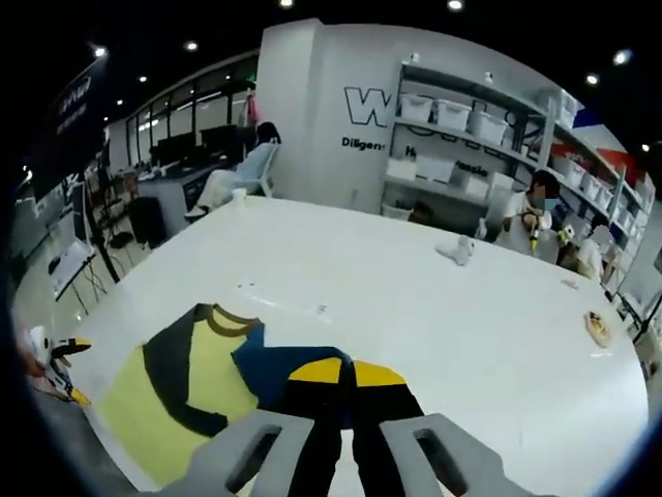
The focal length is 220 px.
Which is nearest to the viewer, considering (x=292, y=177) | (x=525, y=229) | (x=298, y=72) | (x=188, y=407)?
(x=188, y=407)

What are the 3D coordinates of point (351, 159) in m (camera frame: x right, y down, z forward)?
(0.093, -1.148, 2.364)

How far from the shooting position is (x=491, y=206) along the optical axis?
5.052 ft

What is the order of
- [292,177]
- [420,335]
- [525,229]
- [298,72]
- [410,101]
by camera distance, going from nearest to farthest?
[420,335] < [525,229] < [410,101] < [298,72] < [292,177]

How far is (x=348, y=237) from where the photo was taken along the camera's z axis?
77.6 cm

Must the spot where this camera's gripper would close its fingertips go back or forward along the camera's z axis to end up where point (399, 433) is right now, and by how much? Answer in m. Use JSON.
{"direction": "back", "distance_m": 0.077}

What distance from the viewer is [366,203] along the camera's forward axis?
8.518 ft

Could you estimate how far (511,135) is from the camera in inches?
64.43

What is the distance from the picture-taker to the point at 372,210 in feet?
8.603

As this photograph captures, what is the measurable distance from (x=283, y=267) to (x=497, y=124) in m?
2.008

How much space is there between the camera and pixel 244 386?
0.314 meters

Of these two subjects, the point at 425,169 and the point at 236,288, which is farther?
the point at 425,169

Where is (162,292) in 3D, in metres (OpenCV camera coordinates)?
(-0.513, 0.096, 0.462)

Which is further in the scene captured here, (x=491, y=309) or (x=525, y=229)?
(x=525, y=229)

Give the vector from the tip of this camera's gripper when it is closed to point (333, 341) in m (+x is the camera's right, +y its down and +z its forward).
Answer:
(-0.031, 0.114, 0.300)

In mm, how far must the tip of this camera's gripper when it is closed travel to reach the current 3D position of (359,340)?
328

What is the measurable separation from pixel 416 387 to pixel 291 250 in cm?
52.9

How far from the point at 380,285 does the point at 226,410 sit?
0.474 metres

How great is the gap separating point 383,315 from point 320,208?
63.0 cm

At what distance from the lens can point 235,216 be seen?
0.859 metres

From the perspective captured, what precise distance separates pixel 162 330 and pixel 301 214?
700mm

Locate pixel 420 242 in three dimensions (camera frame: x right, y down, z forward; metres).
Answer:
(0.292, -0.060, 0.792)

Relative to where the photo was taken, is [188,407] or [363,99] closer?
[188,407]

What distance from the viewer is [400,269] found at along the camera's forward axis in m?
0.648

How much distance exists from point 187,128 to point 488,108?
493.4 centimetres

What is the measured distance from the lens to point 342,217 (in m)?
0.914

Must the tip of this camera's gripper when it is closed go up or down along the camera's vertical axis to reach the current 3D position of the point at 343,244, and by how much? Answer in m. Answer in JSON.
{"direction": "up", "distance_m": 0.102}
